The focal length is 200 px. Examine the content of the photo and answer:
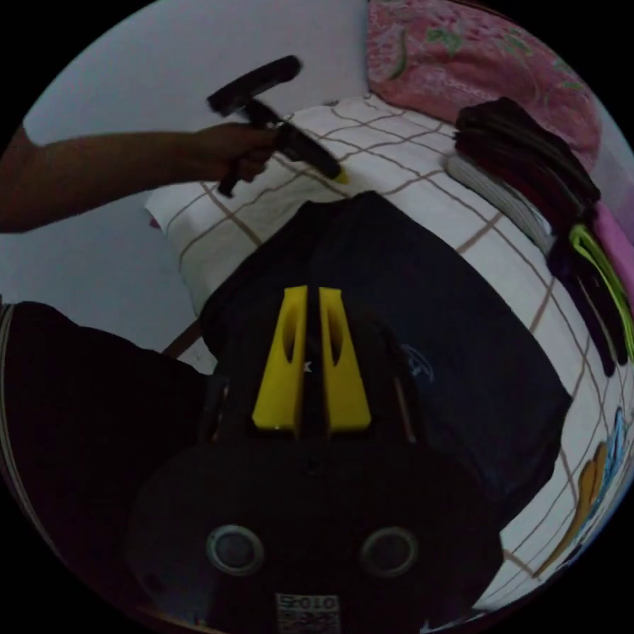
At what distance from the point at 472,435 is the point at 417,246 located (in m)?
0.37

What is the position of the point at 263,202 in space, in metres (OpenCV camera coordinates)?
(-0.144, -0.307, 0.474)

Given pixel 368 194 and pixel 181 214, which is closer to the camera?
pixel 368 194

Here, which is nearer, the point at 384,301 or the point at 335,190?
the point at 384,301

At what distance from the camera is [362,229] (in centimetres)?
37.1

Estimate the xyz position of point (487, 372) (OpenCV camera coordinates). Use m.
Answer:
(0.302, 0.098, 0.267)

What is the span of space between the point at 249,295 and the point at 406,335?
28.7 centimetres

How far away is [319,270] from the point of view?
351mm

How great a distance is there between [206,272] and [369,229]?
374 millimetres

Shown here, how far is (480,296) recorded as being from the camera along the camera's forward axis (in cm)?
31.3

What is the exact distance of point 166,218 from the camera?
538 mm

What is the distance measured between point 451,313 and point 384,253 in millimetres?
167

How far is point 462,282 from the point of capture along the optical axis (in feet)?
1.07

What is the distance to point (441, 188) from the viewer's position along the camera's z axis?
439 mm

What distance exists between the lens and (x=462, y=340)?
0.962ft

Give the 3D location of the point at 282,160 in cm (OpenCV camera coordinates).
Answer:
(-11.6, -52.7, 54.7)

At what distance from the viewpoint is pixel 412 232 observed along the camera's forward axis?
369mm

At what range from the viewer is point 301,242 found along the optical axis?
382mm

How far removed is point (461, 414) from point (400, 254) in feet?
1.00

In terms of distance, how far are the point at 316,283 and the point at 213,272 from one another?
0.25m
